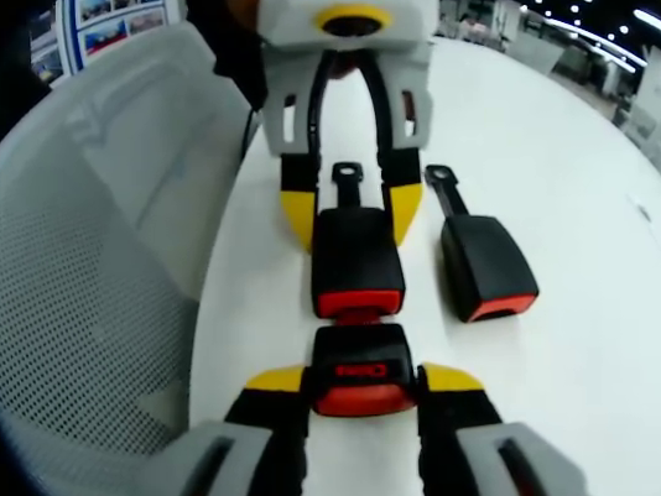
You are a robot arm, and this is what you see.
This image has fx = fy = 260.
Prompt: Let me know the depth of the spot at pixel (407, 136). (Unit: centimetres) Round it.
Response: 14 cm

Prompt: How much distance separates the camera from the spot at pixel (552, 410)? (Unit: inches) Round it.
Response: 4 in

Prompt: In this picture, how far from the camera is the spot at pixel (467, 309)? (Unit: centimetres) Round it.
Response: 13 cm

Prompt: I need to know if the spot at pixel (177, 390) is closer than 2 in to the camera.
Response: no

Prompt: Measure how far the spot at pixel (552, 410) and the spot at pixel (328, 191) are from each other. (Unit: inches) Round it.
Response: 10 in

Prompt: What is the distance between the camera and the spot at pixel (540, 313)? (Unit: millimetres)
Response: 138 mm

